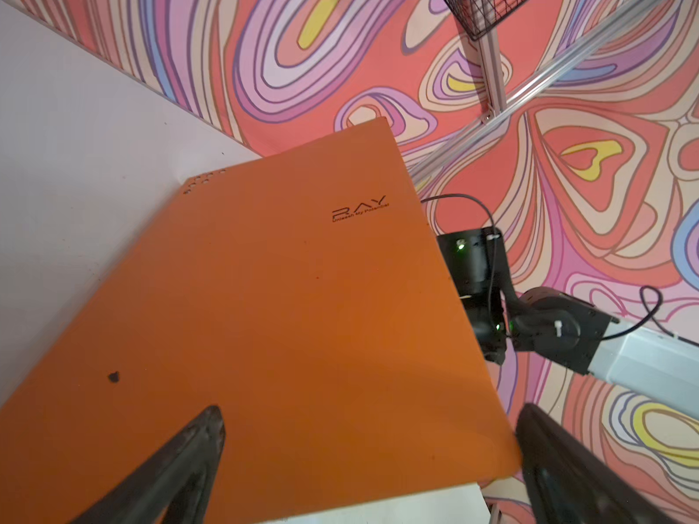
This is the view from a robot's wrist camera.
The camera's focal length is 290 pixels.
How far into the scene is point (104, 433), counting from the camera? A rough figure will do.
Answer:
Roughly 14 centimetres from the viewpoint.
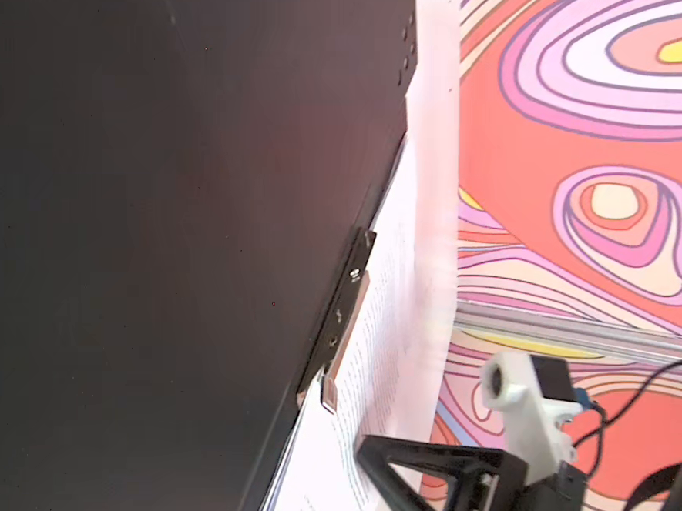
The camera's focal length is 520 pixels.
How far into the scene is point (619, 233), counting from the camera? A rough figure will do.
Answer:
Roughly 74 centimetres from the viewpoint.
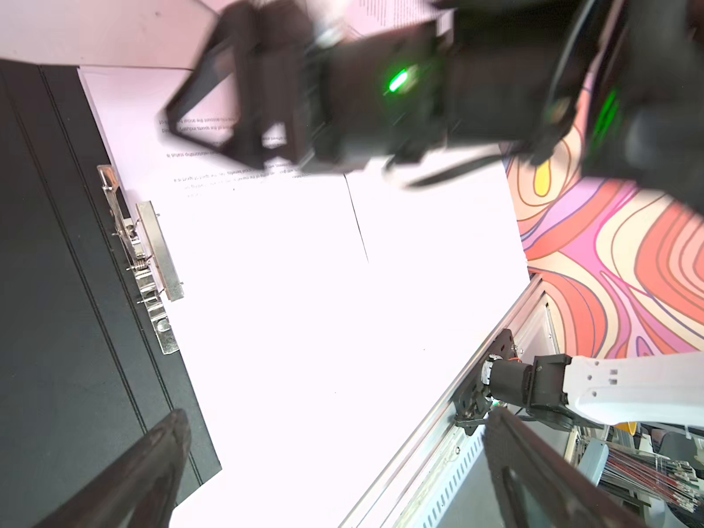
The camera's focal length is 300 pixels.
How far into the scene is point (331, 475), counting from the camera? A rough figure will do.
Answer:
Roughly 31 centimetres from the viewpoint.
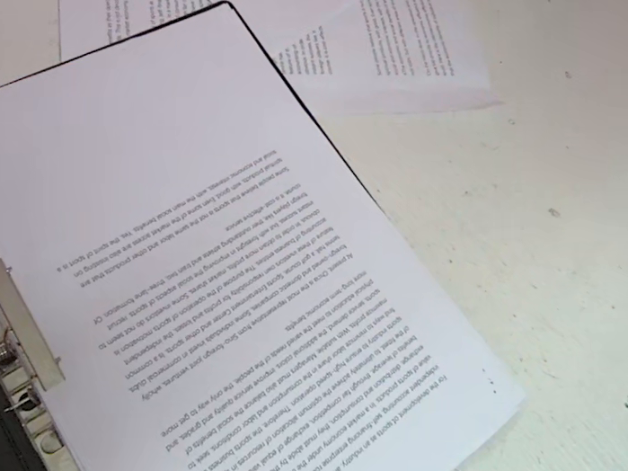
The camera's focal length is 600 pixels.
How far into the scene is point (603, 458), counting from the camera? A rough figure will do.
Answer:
Roughly 35 centimetres from the viewpoint.
